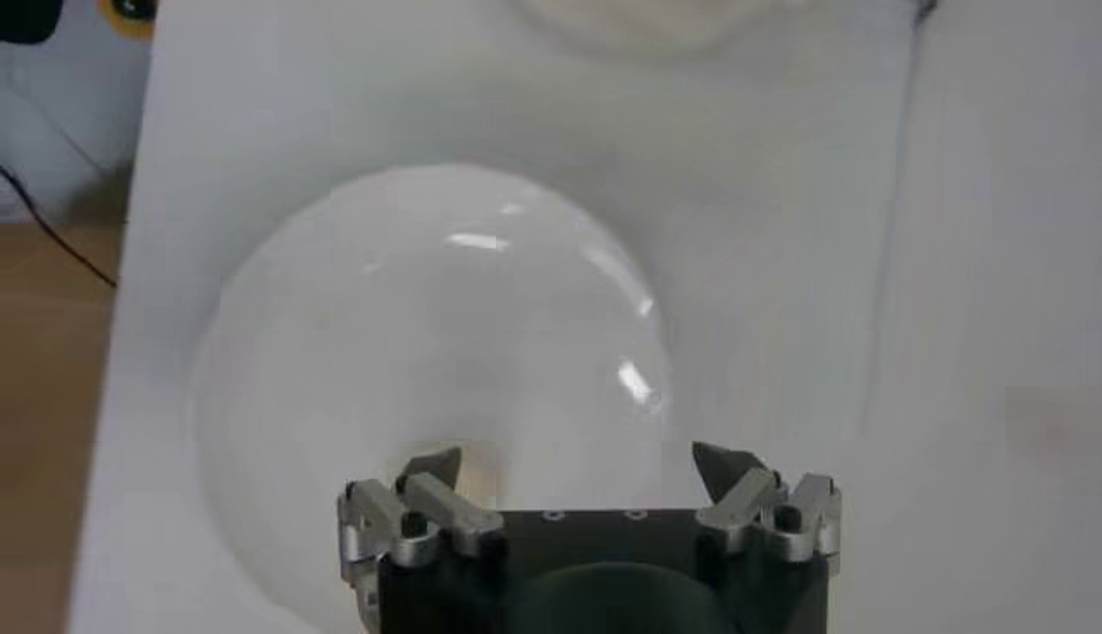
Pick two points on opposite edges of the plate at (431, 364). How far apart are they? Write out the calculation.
Actual size ≈ 30.5 cm
Opposite edges: (202, 460), (651, 294)
Apparent size = √((651 − 202)² + (460 − 294)²) = 479 px
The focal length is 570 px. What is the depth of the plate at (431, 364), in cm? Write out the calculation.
Depth = focal length × actual size / apparent size = 570 × 30.5 / 479 = 36.3 cm
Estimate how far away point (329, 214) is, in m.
0.339
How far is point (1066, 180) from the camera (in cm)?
42.7
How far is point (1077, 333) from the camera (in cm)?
40.8
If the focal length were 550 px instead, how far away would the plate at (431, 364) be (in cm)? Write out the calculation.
Depth = focal length × actual size / apparent size = 550 × 30.5 / 479 = 35.0 cm
